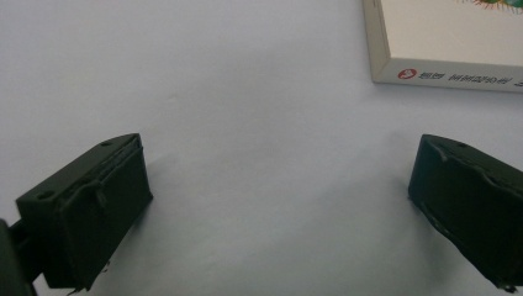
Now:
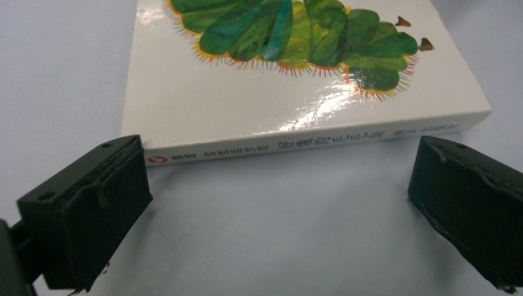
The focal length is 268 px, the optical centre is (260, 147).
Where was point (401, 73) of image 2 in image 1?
out of view
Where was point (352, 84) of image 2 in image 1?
out of view
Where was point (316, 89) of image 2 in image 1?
out of view
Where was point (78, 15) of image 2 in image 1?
out of view
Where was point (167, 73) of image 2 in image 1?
out of view
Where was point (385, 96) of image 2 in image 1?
out of view
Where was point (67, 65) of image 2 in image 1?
out of view
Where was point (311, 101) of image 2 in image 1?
out of view
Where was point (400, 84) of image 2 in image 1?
out of view
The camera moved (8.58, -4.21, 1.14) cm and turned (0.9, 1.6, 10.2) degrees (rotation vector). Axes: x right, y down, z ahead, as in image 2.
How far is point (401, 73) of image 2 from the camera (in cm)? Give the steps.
In image 1: out of view, so can't triangulate
Depth by eye ≈ 8.8 cm
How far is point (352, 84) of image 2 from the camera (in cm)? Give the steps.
In image 1: out of view, so can't triangulate
Depth by eye ≈ 8.6 cm
